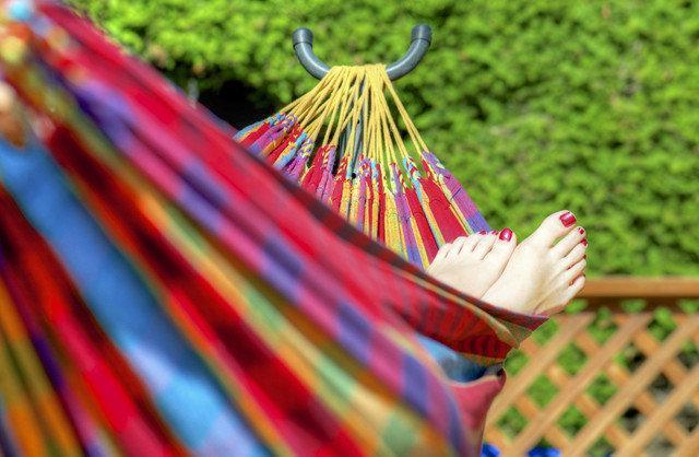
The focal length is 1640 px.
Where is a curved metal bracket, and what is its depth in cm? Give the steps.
Pixel: (391, 69)
Opposite edges: (296, 54), (426, 51)
Apparent size = sqrt((426 - 296)**2 + (54 - 51)**2) = 130 px
Real size ~ 21.0 cm
Distance = focal length * real size / apparent size = 1640 * 21.0 / 130 = 264.9 cm
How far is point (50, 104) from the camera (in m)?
1.64
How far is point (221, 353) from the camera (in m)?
1.68
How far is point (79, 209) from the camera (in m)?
1.67
